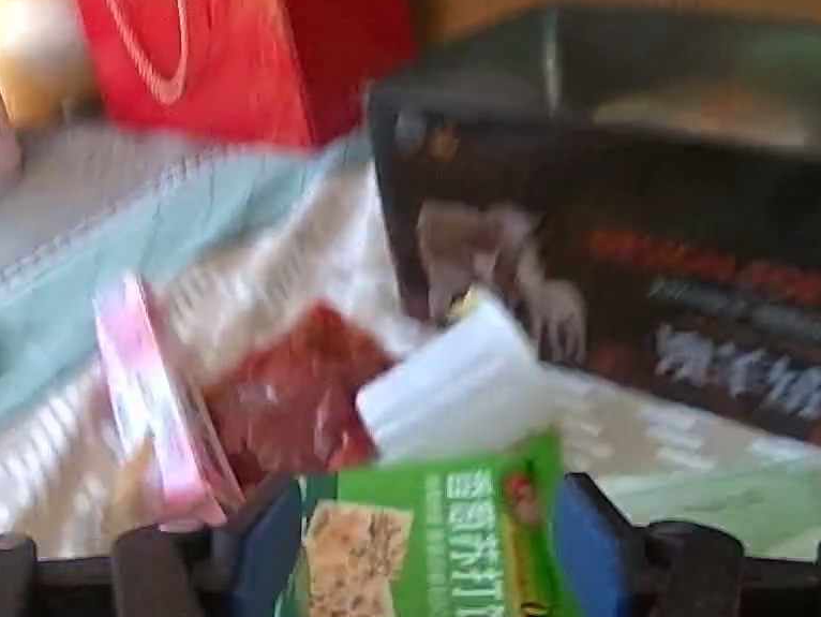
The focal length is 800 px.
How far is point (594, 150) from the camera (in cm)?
19.9
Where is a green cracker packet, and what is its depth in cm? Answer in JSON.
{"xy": [433, 579], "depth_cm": 15.7}
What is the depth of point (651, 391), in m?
0.22
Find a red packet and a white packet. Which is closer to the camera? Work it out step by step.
Red packet: at (298, 392), depth ≈ 24.5 cm
White packet: at (453, 379), depth ≈ 19.7 cm
Comparison: 19.7 < 24.5
Closer: white packet
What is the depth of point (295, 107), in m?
0.42
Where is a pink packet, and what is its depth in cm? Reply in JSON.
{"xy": [155, 383], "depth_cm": 22.5}
